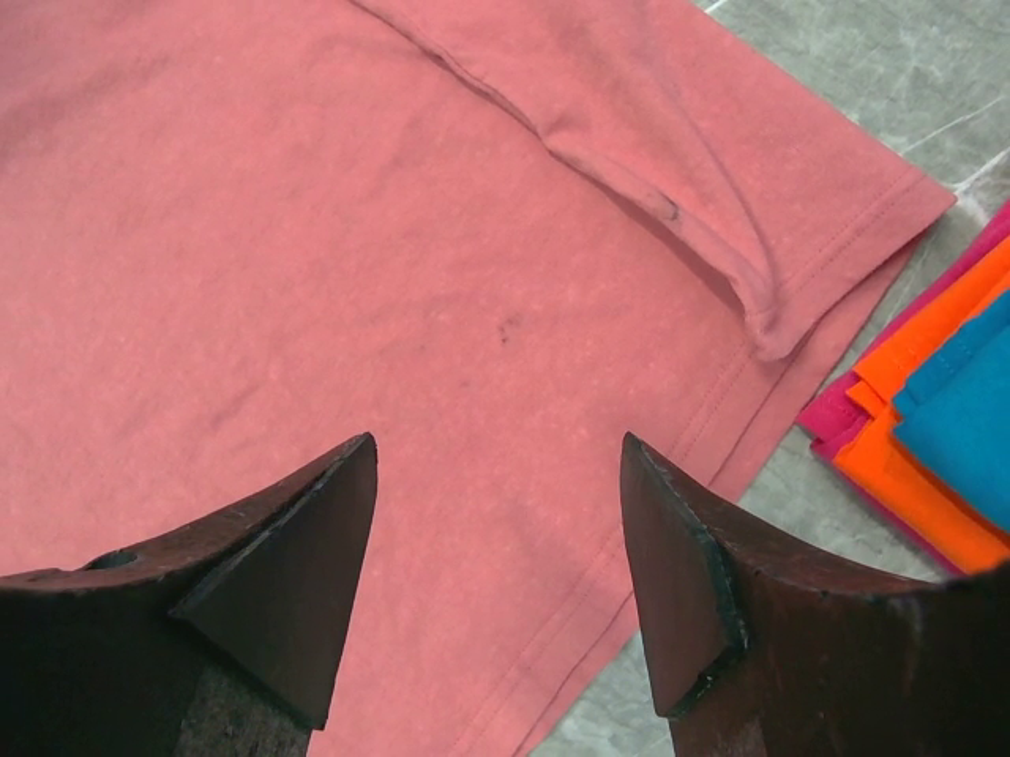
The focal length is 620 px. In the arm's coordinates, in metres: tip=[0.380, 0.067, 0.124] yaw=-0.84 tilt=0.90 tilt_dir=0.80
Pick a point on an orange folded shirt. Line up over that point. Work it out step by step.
Orange folded shirt: pixel (894, 361)
Where the gripper would land: (532, 425)
Gap right in the picture ≈ 0.132 m
Gap up in the picture ≈ 0.024 m
Picture right, in the arm's axes = (cos(yaw), sin(yaw)) = (cos(-0.84), sin(-0.84)) = (0.667, -0.745)
Picture up, in the arm's axes = (-sin(yaw), cos(yaw)) = (0.745, 0.667)
Move = gap right × picture right + gap up × picture up = 0.132 × (0.667, -0.745) + 0.024 × (0.745, 0.667) = (0.106, -0.082) m
Goal = tip + move = (0.380, 0.067) + (0.106, -0.082) = (0.486, -0.015) m
Distance to move = √(0.106² + (-0.082)²) = 0.134 m
Lined up before moving (within 0.02 m)? 0.134 ≥ 0.02, so no
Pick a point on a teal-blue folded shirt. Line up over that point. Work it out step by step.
Teal-blue folded shirt: pixel (977, 413)
Where the gripper would land: (532, 425)
Gap right in the picture ≈ 0.138 m
Gap up in the picture ≈ 0.007 m
Picture right, in the arm's axes = (cos(yaw), sin(yaw)) = (cos(-0.84), sin(-0.84)) = (0.667, -0.745)
Picture up, in the arm's axes = (-sin(yaw), cos(yaw)) = (0.745, 0.667)
Move = gap right × picture right + gap up × picture up = 0.138 × (0.667, -0.745) + 0.007 × (0.745, 0.667) = (0.097, -0.098) m
Goal = tip + move = (0.380, 0.067) + (0.097, -0.098) = (0.477, -0.031) m
Distance to move = √(0.097² + (-0.098)²) = 0.138 m
Lined up before moving (within 0.02 m)? 0.138 ≥ 0.02, so no
